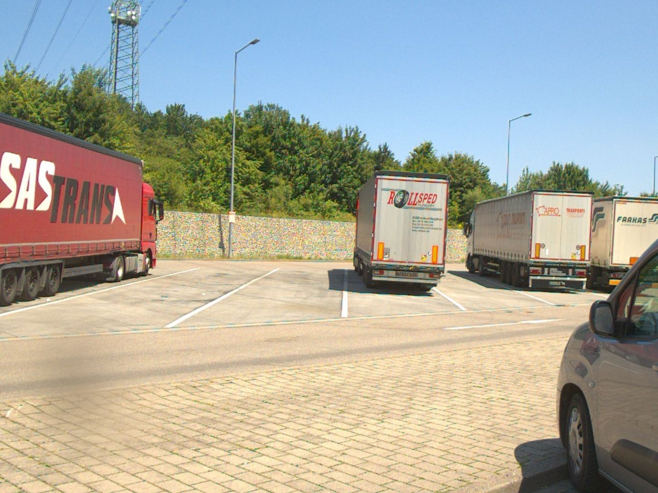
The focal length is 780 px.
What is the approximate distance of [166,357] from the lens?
11.1m

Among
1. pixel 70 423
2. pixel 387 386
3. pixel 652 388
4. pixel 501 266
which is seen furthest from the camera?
pixel 501 266

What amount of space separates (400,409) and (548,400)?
5.37 ft

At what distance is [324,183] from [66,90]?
21.3m

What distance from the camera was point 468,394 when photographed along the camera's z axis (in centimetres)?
790

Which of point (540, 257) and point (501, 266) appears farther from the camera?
point (501, 266)

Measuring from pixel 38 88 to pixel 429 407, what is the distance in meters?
43.0

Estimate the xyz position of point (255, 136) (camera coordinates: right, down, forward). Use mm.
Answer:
(-5229, -7439, 55967)

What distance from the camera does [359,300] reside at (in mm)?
23483

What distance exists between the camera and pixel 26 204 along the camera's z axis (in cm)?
1848

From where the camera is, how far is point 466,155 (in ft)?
245

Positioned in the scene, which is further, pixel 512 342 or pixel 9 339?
pixel 9 339

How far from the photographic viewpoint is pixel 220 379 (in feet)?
27.0

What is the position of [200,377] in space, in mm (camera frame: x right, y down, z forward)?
(-1501, 1456, 9164)

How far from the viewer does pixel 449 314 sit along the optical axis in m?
20.3

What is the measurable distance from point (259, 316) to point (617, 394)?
45.9 ft

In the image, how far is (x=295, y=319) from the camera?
1802 centimetres

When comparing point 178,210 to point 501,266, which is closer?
point 501,266

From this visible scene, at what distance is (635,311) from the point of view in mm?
4668

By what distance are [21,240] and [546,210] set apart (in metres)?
20.9

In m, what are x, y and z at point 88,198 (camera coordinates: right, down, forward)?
(-6.88, -1.31, 22.68)

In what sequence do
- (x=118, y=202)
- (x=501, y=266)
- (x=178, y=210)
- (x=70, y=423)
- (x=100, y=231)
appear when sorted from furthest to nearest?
(x=178, y=210)
(x=501, y=266)
(x=118, y=202)
(x=100, y=231)
(x=70, y=423)

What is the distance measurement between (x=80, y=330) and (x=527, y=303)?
15.2m
